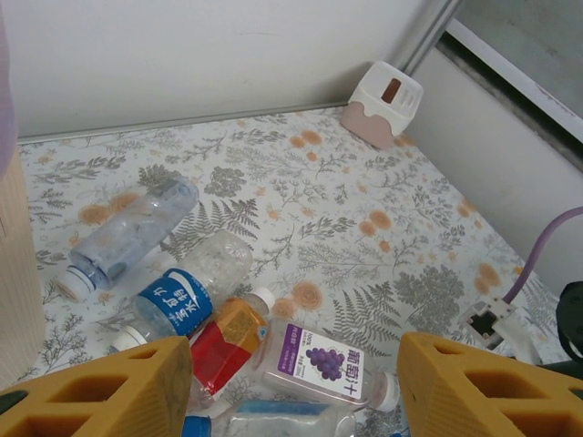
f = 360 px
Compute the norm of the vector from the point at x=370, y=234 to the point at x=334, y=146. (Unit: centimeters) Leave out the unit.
20.2
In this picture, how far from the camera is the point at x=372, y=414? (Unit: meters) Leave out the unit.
0.399
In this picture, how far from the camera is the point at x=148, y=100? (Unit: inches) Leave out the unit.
22.1
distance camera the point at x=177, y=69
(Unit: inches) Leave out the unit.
21.6
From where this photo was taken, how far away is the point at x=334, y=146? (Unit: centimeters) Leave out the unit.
68.6
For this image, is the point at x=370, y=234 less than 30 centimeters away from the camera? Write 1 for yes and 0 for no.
0
